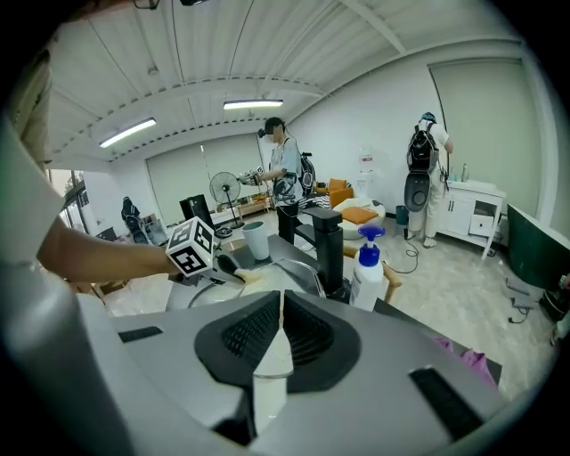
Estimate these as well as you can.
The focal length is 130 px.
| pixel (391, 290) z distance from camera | 36cm. |
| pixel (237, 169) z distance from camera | 395cm. |
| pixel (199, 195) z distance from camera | 219cm. |
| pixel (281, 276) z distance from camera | 37cm. |
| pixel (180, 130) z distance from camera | 262cm. |
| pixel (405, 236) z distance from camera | 154cm. |
